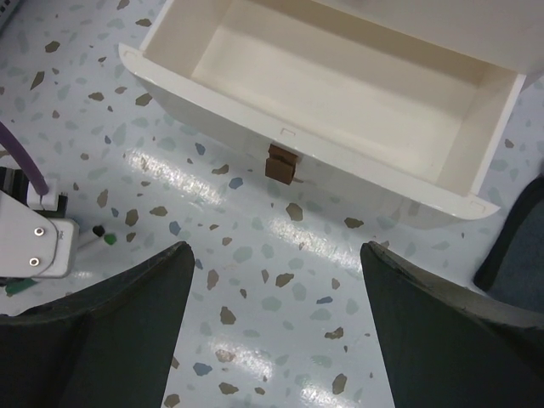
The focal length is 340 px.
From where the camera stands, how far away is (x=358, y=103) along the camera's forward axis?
0.280 m

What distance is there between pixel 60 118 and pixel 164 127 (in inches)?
4.97

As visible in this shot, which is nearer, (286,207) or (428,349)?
(428,349)

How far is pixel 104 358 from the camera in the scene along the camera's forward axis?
75mm

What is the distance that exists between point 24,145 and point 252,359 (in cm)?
35.3

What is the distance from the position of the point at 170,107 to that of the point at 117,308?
8.52 inches

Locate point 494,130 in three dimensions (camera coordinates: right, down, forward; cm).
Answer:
(13.3, -4.9, 20.5)

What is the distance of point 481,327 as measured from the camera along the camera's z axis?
6.2cm

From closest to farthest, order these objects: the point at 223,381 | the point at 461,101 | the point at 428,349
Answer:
the point at 428,349, the point at 461,101, the point at 223,381

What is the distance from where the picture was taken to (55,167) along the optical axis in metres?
0.376

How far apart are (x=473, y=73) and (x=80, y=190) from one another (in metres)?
0.407

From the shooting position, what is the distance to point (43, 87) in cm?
39.4

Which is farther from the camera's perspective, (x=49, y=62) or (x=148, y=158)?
(x=49, y=62)

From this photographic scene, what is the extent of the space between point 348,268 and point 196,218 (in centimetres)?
16.7

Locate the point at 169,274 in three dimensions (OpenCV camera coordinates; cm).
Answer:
(-3.9, 2.3, 11.8)

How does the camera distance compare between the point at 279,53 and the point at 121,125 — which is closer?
the point at 279,53

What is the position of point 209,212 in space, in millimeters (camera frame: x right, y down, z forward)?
(-74, 4, 359)

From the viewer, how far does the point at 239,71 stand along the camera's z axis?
11.43 inches

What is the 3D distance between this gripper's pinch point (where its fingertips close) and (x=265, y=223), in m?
0.205

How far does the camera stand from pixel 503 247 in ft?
1.078

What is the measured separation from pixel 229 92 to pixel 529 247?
0.325 meters

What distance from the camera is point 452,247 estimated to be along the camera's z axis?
340 millimetres

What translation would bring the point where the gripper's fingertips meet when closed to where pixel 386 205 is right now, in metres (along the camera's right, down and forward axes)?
(0.081, -0.021, 0.097)

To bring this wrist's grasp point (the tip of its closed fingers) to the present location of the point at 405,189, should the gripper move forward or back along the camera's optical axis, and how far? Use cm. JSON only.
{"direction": "forward", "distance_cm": 5.3}

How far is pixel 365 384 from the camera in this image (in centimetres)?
32.3

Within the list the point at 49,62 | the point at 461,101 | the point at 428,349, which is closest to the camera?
the point at 428,349

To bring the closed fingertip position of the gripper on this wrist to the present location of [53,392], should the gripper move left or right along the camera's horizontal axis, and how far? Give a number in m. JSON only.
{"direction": "left", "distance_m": 0.041}
